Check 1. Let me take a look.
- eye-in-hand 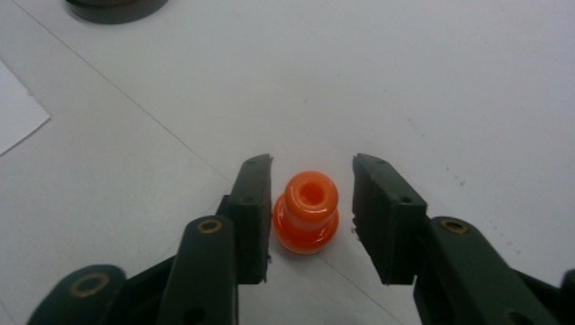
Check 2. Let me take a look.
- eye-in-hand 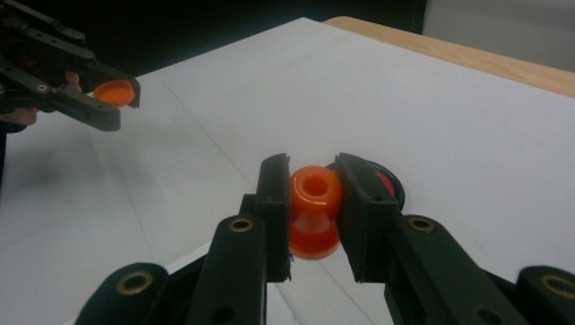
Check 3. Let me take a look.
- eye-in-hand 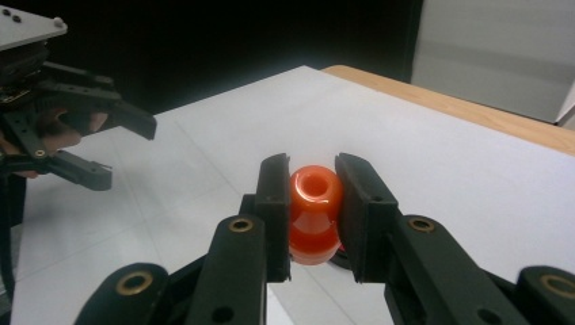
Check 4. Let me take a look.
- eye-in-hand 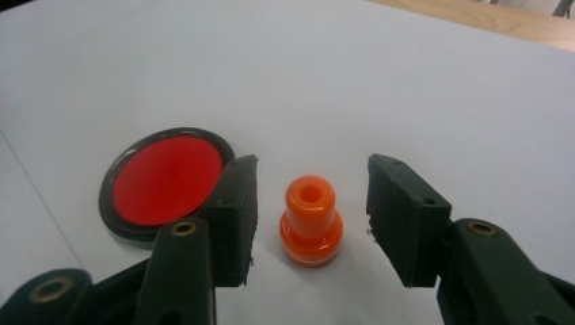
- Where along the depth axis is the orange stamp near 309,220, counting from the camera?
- About 10.6 cm
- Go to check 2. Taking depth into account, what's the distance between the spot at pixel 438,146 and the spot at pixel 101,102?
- About 27.0 cm
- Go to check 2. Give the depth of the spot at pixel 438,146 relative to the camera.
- About 25.8 cm
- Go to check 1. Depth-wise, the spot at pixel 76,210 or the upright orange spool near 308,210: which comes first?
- The upright orange spool near 308,210
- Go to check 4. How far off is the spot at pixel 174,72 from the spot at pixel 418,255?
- About 22.1 cm
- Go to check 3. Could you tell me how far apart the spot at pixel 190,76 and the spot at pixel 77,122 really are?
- About 30.0 cm
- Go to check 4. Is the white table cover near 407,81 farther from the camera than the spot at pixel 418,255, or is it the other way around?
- The white table cover near 407,81
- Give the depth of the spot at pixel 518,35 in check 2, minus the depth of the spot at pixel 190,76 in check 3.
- 78.8 cm
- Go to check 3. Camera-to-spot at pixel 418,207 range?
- About 26.9 cm
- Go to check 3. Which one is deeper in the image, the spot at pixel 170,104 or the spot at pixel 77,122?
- The spot at pixel 170,104
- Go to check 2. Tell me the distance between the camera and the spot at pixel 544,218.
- About 19.5 cm
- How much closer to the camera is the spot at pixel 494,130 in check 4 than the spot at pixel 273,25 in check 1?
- 2.6 cm
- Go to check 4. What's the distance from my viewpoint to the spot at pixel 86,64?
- About 25.2 cm
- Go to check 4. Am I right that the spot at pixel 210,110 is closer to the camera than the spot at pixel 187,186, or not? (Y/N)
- N
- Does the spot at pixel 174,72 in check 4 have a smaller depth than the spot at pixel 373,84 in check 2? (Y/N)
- Y
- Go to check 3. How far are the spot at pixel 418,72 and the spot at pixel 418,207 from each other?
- About 165.1 cm
